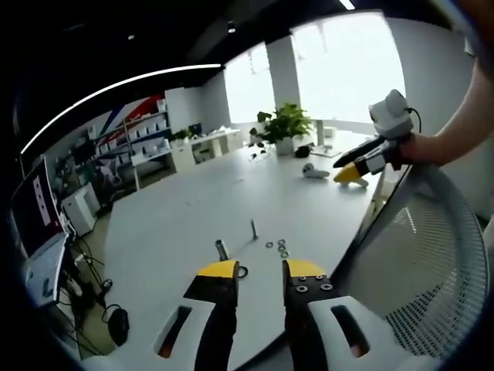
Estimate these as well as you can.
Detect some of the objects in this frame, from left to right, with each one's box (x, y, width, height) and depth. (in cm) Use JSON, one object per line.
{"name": "white desk", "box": [105, 148, 274, 223], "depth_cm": 46.5}
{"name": "white desk", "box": [131, 129, 111, 62], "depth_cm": 283.9}
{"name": "green potted plant", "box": [170, 128, 22, 19], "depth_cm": 311.6}
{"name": "black computer monitor", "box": [188, 123, 14, 12], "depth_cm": 364.7}
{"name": "metal cylinder", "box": [215, 240, 16, 21], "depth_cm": 34.1}
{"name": "green potted plant", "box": [250, 104, 61, 51], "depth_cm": 96.0}

